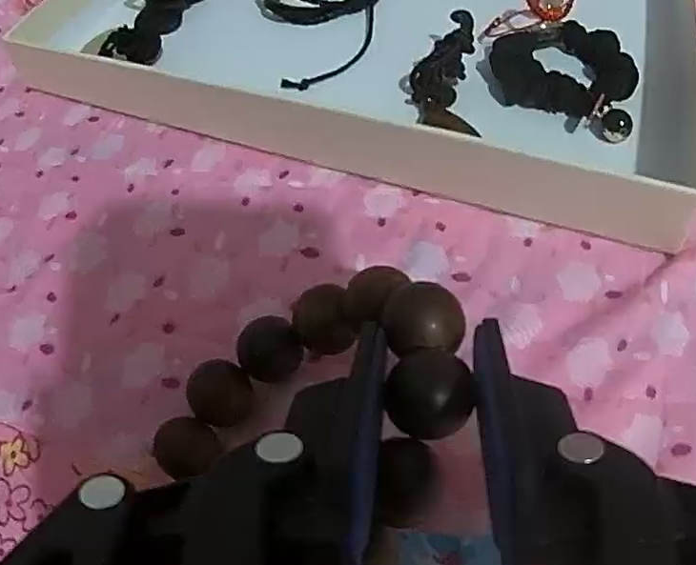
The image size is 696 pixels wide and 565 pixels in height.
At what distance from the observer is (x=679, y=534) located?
62 mm

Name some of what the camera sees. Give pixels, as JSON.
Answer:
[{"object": "wooden bead bracelet", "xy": [330, 350]}]

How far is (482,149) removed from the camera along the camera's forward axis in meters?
0.182

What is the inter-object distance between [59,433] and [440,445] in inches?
4.71

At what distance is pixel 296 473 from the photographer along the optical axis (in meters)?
0.077

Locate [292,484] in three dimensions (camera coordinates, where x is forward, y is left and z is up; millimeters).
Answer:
(77, 8, -28)

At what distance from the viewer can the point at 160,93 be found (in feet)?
0.752

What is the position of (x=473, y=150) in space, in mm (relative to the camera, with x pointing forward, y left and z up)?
(184, -40, 43)

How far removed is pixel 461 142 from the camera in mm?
183

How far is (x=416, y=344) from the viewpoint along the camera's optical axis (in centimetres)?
12.1

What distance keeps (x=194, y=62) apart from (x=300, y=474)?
0.802 ft

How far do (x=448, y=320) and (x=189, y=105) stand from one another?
157 mm

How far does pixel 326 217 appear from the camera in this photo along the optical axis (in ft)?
0.695

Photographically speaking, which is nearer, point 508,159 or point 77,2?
point 508,159

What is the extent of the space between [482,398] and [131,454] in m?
0.119

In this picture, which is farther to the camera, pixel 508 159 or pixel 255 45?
pixel 255 45

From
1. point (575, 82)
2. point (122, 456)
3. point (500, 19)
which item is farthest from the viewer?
point (500, 19)

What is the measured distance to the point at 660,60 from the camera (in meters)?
0.240
